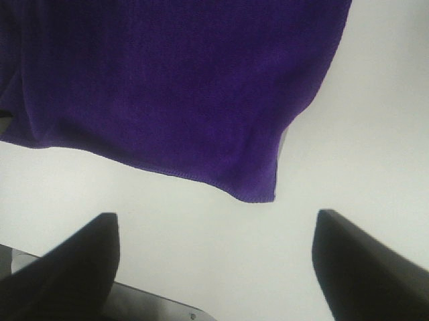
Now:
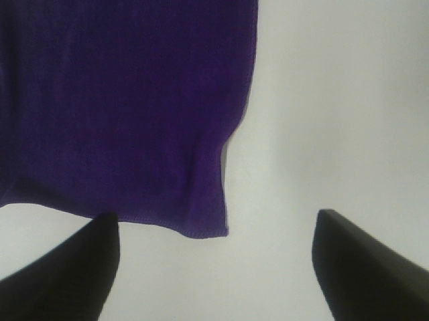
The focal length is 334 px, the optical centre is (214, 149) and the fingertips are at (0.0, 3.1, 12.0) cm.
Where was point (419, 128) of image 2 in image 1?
out of view
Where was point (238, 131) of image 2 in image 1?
[303, 113]
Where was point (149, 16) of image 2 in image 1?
out of view
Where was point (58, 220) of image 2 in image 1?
[107, 164]
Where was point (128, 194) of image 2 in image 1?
[180, 152]
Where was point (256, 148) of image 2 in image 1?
[318, 131]
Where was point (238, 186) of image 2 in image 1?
[292, 160]
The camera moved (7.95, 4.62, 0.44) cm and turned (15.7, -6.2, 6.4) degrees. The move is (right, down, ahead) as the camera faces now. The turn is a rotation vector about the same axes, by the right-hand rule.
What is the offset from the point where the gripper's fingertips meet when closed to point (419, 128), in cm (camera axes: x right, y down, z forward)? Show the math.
Same point in image 1: out of view, so can't triangulate
Depth ≈ 21.1 cm
Right of the camera ≈ 12.8 cm
Down from the camera ≈ -1.3 cm
From the fingertips = (right, down, depth) − fingertips = (12.8, -1.3, 21.1) − (0.0, 3.1, 12.0) = (12.8, -4.4, 9.1) cm
Would closing now pinch that exact spot? no
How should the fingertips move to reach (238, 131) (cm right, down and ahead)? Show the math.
Same point in image 1: (303, 113)
Lens distortion: small
Without the rotation = (303, 113) rotated by (-15.7, 6.2, -6.4) degrees = (344, 193)
Parallax in x = 344 − 238 = 106 px
Pixels from centre = 344 − 214 = 130 px
Depth = (focal length × move right − pixels from centre × move ahead) / parallax = (334 × 7.95 − 130 × 0.44) / 106 = (2655.3 − 57.2) / 106 = 2598.1 / 106 = 24.5 cm
Right of the camera = (x − centre x) × depth / focal length = (238 − 214) × 24.5 / 334 = 1.8 cm
Down from the camera = (y − centre y) × depth / focal length = (131 − 149) × 24.5 / 334 = -1.3 cm
From the fingertips = (right, down, depth) − fingertips = (1.8, -1.3, 24.5) − (0.0, 3.1, 12.0) = (1.8, -4.4, 12.5) cm
Would closing now pinch that exact spot? no
